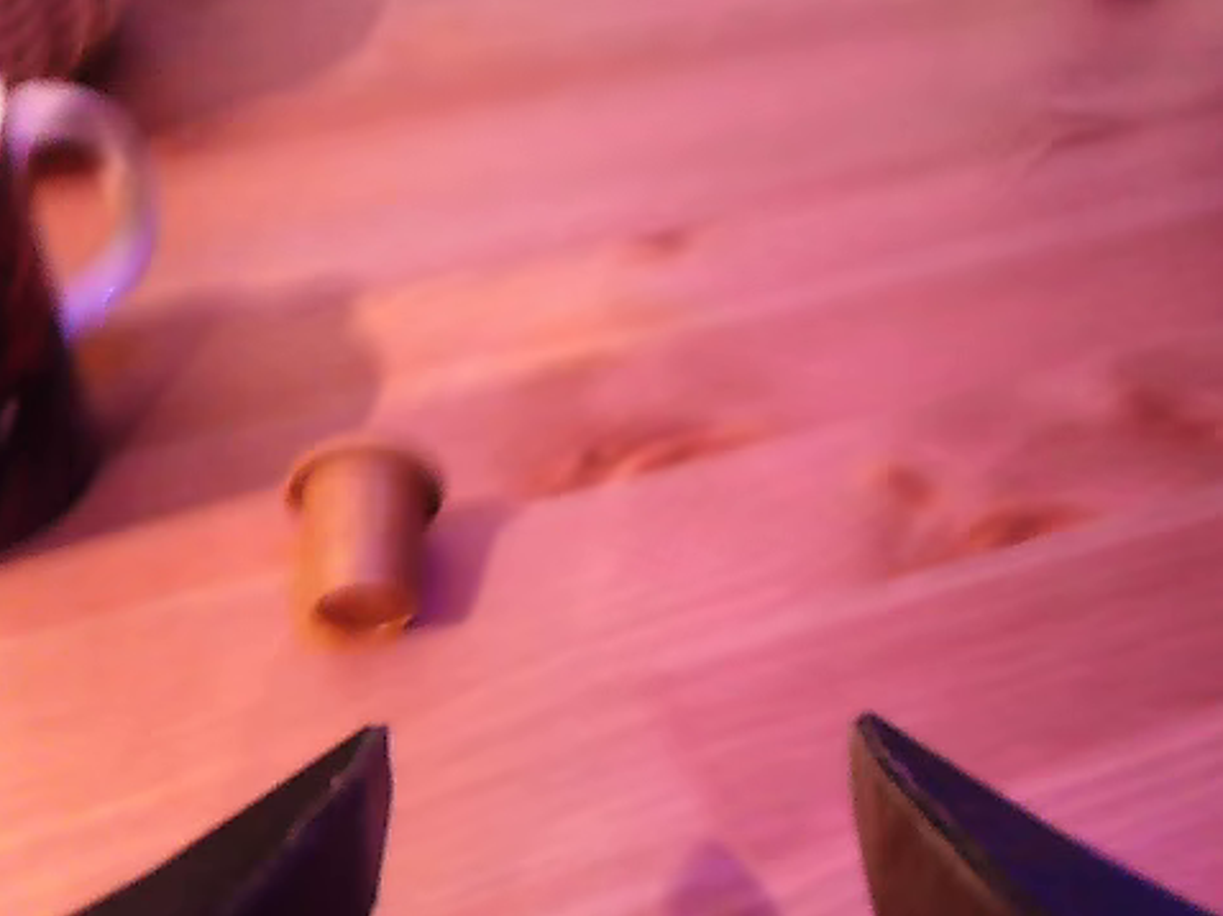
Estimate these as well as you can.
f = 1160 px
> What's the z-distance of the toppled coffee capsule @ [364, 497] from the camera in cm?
about 22.2 cm
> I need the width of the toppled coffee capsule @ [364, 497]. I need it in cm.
about 2.3 cm
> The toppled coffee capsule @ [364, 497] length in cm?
about 4.1 cm
